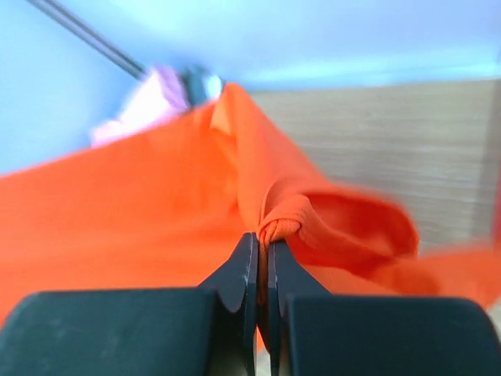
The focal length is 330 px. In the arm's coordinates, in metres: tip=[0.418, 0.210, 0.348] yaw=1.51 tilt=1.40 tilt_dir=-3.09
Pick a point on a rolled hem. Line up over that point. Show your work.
Rolled hem: at (286, 226)
Going straight down, the gripper lands at: (408, 326)
Gap right in the picture ≈ 0.020 m, after correcting for the viewing angle (in raw pixels, the point is left of the landing spot)
Gap up in the picture ≈ -0.004 m
Picture right, in the arm's axes = (cos(yaw), sin(yaw)) = (cos(1.51), sin(1.51)) = (0.061, 0.998)
Picture up, in the arm's axes = (-sin(yaw), cos(yaw)) = (-0.998, 0.061)
Move = gap right × picture right + gap up × picture up = 0.020 × (0.061, 0.998) + (-0.004) × (-0.998, 0.061) = (0.005, 0.020) m
Target = tip + move = (0.418, 0.210) + (0.005, 0.020) = (0.423, 0.230) m
Length of the move = √(0.005² + 0.020²) = 0.021 m
Lined up to begin with (within 0.02 m)? 0.021 ≥ 0.02, so no
